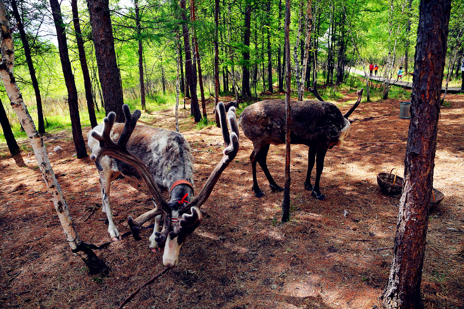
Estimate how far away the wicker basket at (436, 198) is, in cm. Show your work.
Endpoints: (435, 188), (430, 211)
True size ≈ 41.0 cm
Apparent size = √((435 − 430)² + (211 − 188)²) = 24 px
Focal length ≈ 230 px
Distance from the camera = focal length × true size / apparent size = 230 × 41.0 / 24 = 392.9 cm
